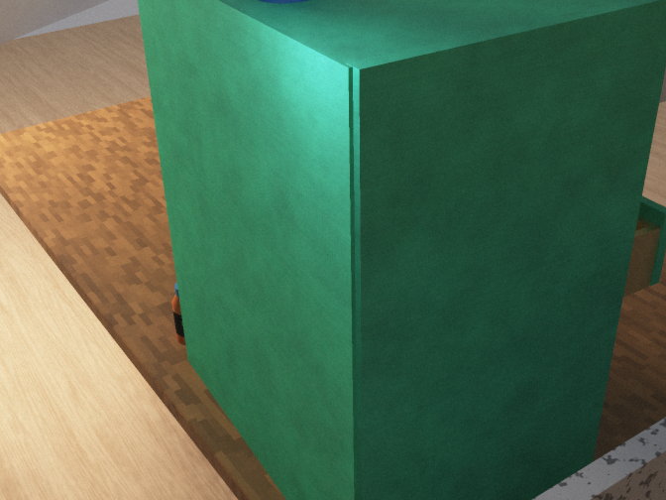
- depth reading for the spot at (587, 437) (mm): 935
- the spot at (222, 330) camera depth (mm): 1002
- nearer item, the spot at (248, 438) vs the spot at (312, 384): spot at (312, 384)
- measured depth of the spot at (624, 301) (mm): 1295
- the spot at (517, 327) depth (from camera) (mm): 783
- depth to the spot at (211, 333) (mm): 1047
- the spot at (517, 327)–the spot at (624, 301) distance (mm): 579
